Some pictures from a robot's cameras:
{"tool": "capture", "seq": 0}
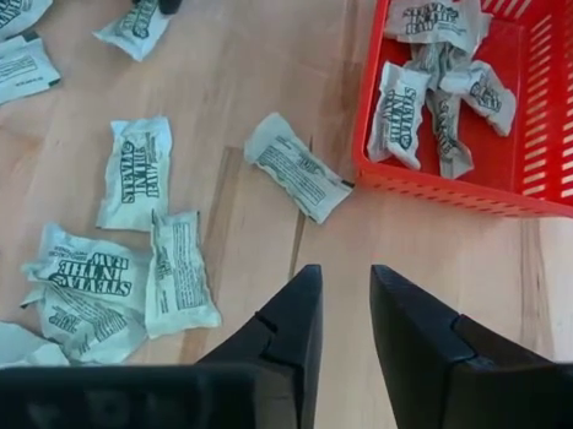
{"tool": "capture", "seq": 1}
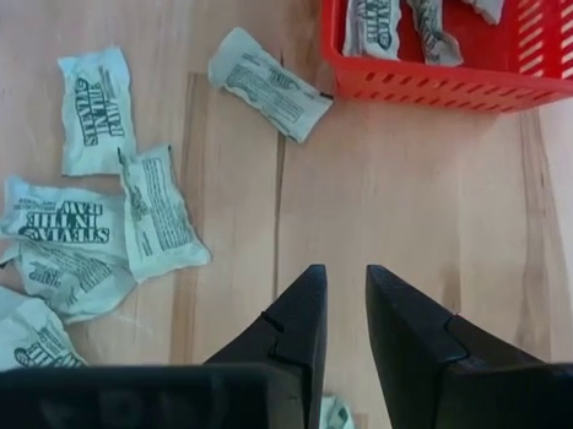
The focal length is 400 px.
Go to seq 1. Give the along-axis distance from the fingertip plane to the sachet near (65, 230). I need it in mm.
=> 55
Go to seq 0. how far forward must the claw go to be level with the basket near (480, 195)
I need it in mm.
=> 56
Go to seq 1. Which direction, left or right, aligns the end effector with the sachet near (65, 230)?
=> left
